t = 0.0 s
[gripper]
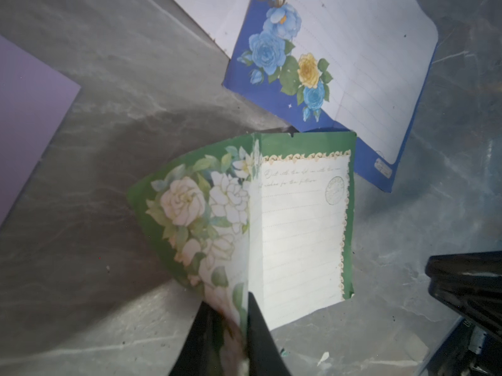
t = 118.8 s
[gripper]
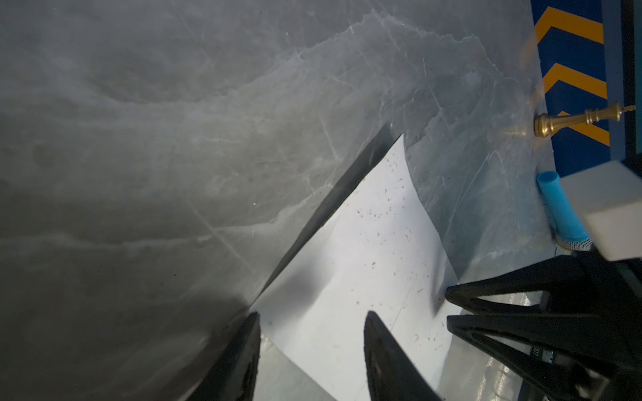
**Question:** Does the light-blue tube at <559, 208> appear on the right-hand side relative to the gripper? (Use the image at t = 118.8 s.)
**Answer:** Yes

